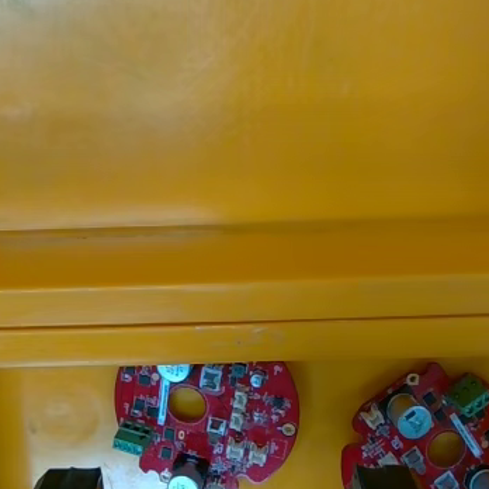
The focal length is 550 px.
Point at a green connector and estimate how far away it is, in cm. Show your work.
Location: (470, 395)
Edge pixels: (457, 382), (483, 408)
Span in pixels = √((483 - 457)² + (408 - 382)²) = 37 px
Physical span ≈ 1.7 cm
Depth = focal length · physical span / span in pixels = 550 · 1.7 / 37 = 25.3 cm
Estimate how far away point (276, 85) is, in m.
0.239
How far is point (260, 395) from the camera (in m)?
0.259
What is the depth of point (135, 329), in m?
0.199
